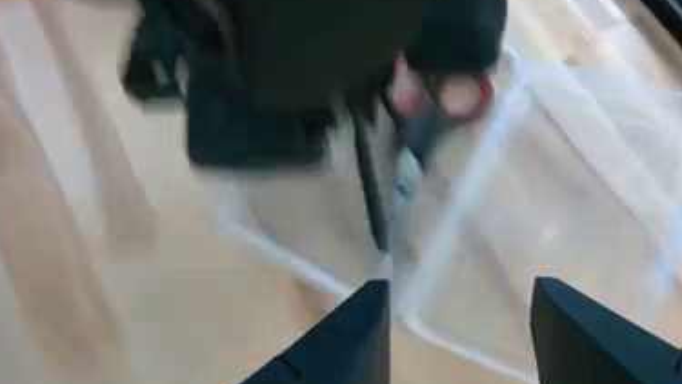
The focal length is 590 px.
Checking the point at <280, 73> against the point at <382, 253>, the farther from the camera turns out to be the point at <382, 253>.
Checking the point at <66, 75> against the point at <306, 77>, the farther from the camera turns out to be the point at <66, 75>.
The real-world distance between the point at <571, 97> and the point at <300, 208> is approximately 21.5 centimeters.
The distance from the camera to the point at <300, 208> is 38.6 centimeters.
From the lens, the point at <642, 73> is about 43.7 centimeters away.
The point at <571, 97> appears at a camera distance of 42.6 centimeters.
